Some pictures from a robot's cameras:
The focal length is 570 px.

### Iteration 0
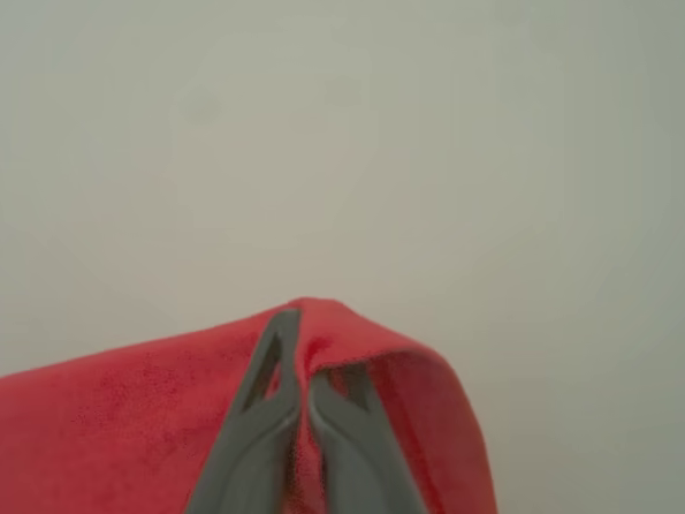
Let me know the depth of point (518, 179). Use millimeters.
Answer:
~164 millimetres.

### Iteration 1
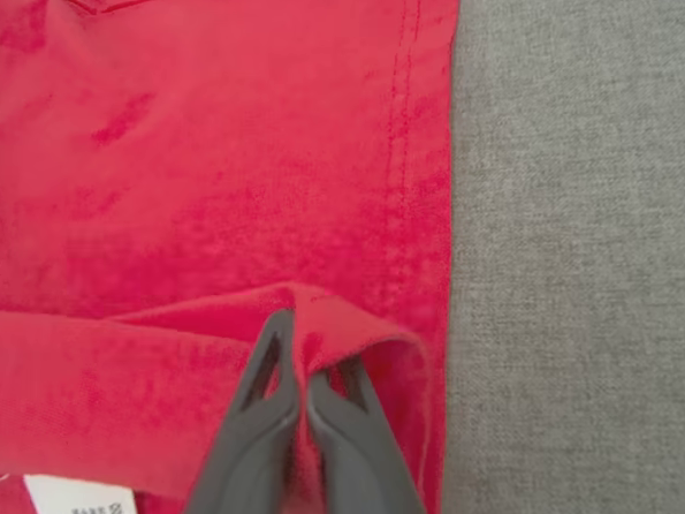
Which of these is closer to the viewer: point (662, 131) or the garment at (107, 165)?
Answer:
Point (662, 131).
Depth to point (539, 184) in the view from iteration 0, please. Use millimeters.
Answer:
~164 millimetres.

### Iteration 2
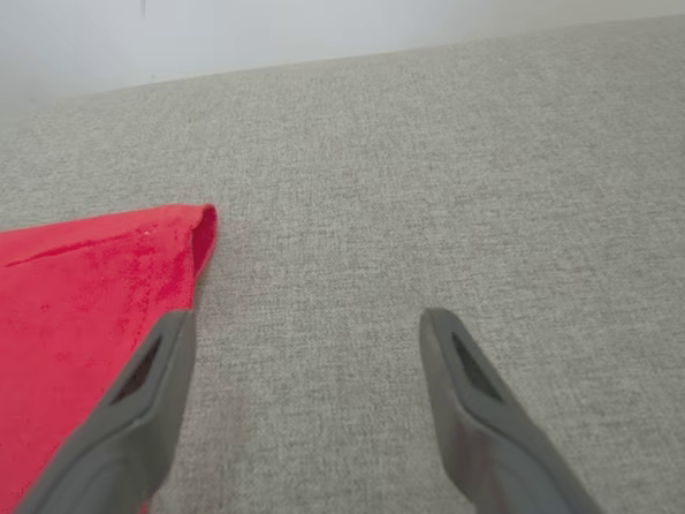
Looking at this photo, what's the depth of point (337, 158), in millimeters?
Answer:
~208 millimetres.
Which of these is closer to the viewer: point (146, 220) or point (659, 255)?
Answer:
Point (659, 255).
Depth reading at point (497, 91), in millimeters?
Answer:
~242 millimetres.
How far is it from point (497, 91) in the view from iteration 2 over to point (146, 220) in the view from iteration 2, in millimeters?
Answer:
~151 millimetres.

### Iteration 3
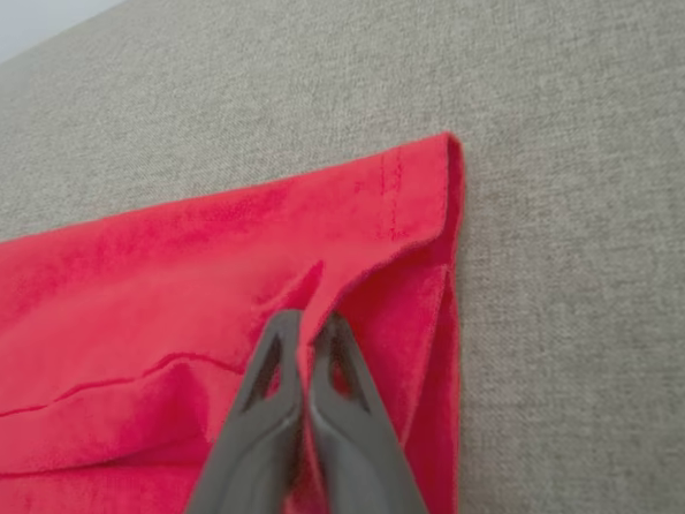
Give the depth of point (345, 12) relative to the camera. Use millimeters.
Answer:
~202 millimetres.
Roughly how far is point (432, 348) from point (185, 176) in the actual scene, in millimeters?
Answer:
~111 millimetres.

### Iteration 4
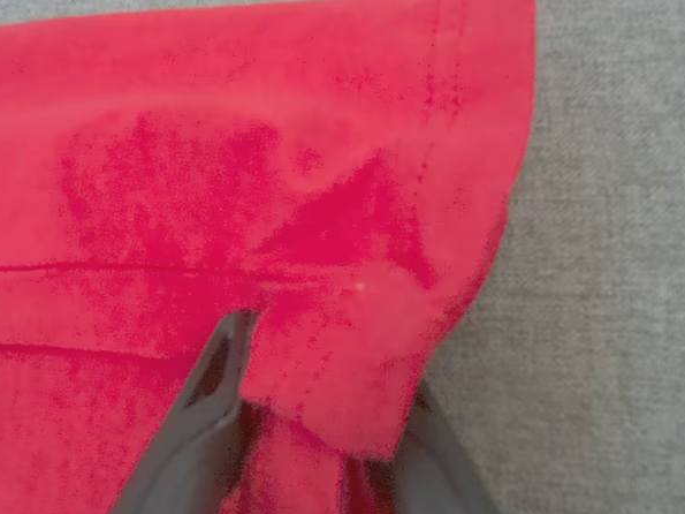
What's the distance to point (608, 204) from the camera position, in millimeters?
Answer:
~99 millimetres.

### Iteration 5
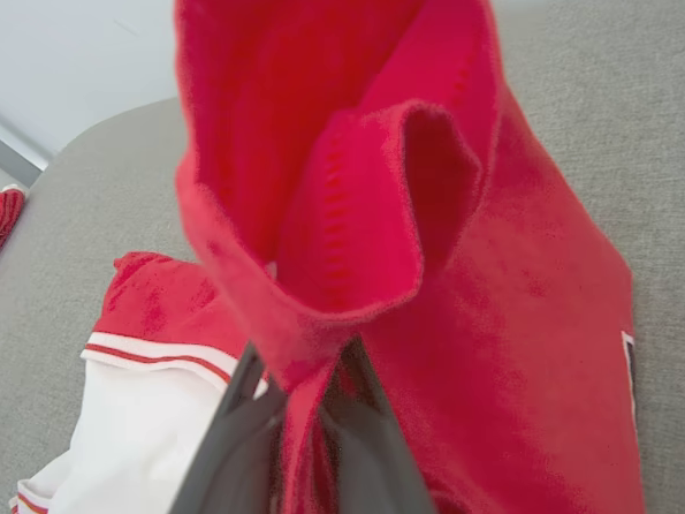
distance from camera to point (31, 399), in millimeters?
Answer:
~369 millimetres.
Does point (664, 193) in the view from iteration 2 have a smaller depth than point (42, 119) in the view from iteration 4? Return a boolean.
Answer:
False
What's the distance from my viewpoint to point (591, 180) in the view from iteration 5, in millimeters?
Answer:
~232 millimetres.
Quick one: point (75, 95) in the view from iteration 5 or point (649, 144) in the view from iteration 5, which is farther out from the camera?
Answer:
Point (75, 95) in the view from iteration 5.
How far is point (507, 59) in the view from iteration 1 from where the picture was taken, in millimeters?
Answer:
~169 millimetres.
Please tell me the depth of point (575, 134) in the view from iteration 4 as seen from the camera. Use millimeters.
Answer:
~106 millimetres.
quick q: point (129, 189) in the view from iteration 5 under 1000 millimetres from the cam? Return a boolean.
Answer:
True
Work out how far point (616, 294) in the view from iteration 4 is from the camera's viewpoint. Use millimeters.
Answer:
~93 millimetres.
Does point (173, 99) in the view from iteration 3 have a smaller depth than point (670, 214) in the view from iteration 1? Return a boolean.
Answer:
False
